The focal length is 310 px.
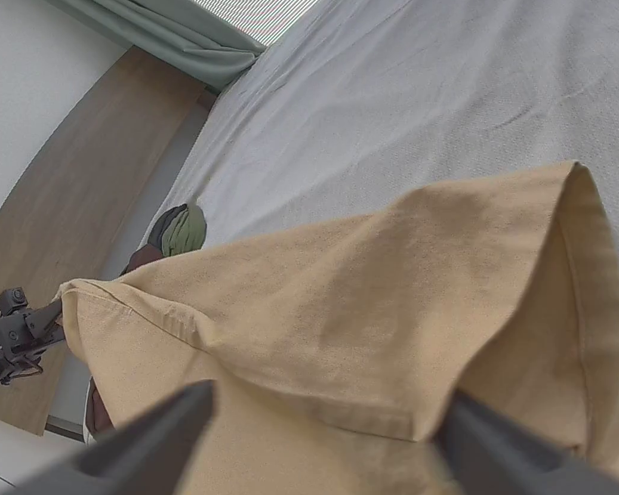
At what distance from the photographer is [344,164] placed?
0.27 m

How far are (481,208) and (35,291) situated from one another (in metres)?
1.11

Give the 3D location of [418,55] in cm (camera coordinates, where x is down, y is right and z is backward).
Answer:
(-18.3, 10.5, -25.3)

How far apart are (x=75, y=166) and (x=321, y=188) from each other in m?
1.04

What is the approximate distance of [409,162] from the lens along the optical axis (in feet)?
0.67

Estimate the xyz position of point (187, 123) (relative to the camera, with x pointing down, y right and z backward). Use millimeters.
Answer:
(-527, -529, -1221)

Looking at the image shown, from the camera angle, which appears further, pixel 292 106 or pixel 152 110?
pixel 152 110

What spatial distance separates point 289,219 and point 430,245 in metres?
0.19

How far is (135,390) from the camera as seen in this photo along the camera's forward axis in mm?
183

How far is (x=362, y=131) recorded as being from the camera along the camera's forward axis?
0.882 feet

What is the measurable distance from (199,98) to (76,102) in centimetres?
53.5

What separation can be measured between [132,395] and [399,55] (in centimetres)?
38.2

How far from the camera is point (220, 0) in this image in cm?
98.1

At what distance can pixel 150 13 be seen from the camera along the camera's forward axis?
0.94 m

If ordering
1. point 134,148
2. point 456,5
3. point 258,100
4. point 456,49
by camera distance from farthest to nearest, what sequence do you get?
point 134,148
point 258,100
point 456,5
point 456,49

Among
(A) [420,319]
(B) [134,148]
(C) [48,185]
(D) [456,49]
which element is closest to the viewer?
(A) [420,319]

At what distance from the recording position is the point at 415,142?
207 mm

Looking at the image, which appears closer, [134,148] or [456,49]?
[456,49]

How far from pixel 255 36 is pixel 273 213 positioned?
116.5 cm

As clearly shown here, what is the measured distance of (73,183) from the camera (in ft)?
2.88

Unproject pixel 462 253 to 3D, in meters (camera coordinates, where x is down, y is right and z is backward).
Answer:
(0.003, 0.063, -0.120)

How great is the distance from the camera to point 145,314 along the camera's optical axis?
22.0 centimetres

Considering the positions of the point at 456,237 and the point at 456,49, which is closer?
the point at 456,237
